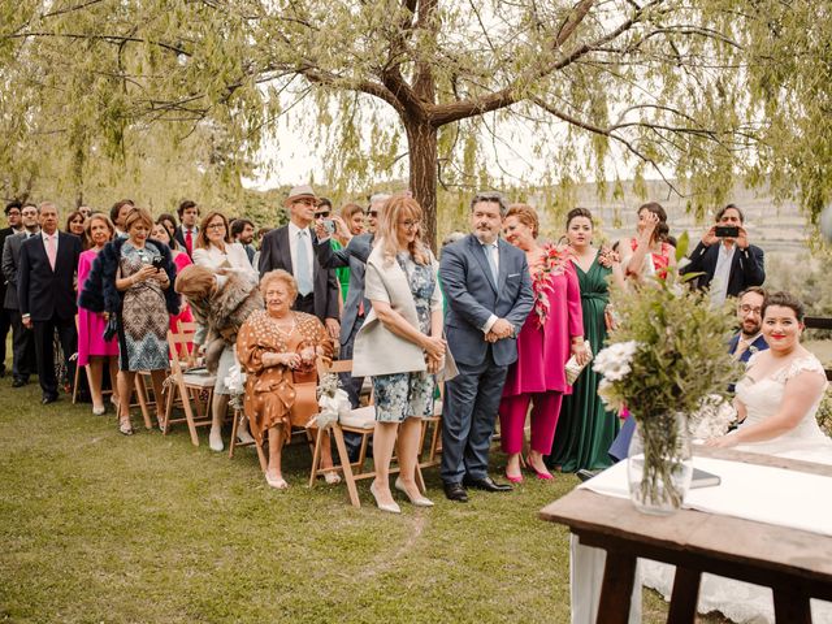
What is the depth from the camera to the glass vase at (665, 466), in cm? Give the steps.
Edge pixels: (656, 417), (664, 514)
True span parallel to the image plane ≈ 31.1 cm
Span in the image = √((664 - 656)² + (514 - 417)²) = 97 px
Focal length ≈ 810 px
Distance from the camera = focal length × true span / span in the image = 810 × 31.1 / 97 = 259.7 cm
